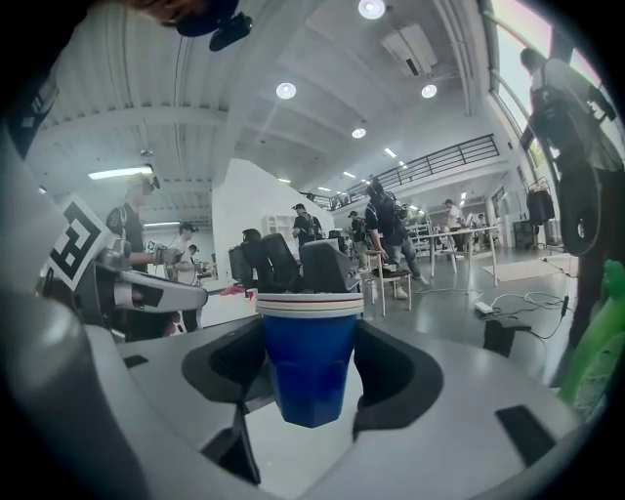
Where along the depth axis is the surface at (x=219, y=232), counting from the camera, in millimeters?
The surface at (x=219, y=232) sits about 2560 millimeters away.
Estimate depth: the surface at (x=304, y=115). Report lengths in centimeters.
444.6 centimeters.
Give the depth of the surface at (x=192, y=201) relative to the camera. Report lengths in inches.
Close to 133.6 inches.
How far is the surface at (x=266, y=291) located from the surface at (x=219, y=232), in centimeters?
Best guess: 164.7 centimeters.
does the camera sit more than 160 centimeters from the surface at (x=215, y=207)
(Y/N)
Y.
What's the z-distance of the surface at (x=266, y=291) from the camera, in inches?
71.6 inches or so.
